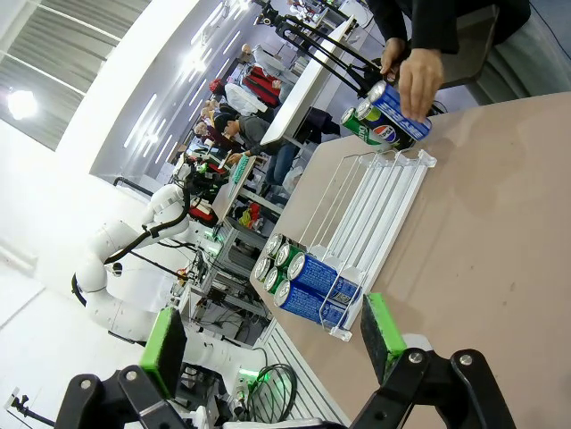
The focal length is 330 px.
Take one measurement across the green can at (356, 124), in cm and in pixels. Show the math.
Actual size ≈ 10.6 cm
Edge pixels: (345, 112), (376, 145)
Size in the image = √((376 − 345)² + (145 − 112)²) = 45 px
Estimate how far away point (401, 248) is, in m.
0.55
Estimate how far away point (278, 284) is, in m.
0.61
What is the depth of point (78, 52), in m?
3.29
